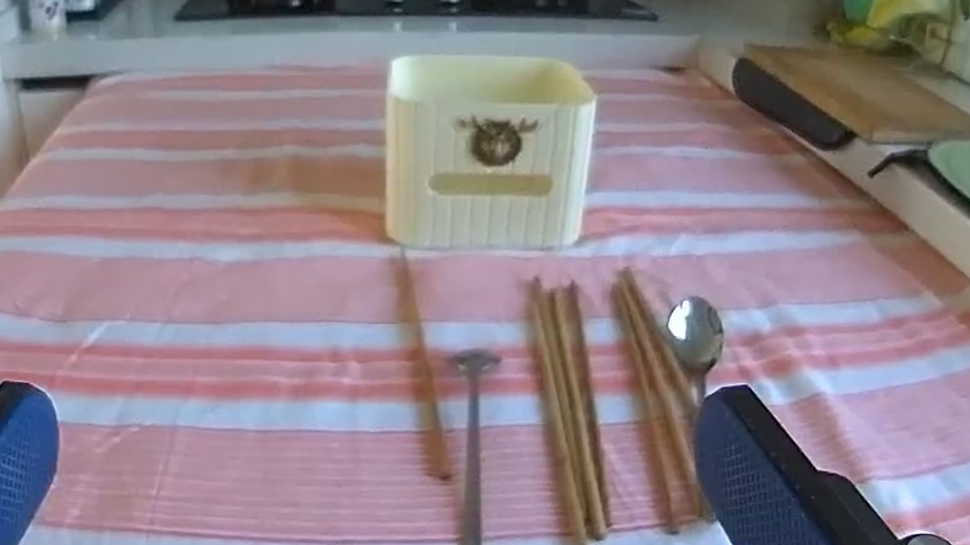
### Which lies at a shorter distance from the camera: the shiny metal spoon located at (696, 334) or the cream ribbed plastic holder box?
shiny metal spoon

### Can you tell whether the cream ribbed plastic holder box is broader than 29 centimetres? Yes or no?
no

